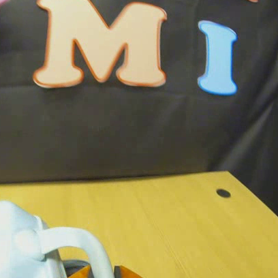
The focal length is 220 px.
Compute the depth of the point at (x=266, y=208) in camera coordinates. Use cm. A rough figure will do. 65
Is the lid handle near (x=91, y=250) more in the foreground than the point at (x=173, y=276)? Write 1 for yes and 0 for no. 1
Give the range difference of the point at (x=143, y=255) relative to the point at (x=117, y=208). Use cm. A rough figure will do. -15
